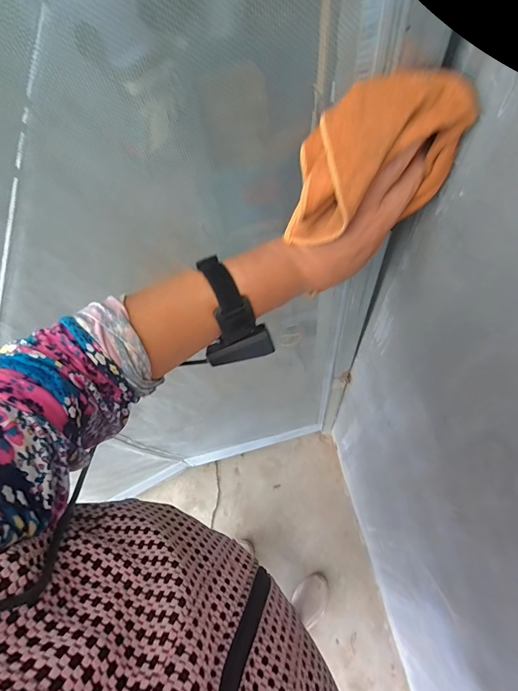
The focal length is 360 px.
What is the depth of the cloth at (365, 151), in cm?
29.2
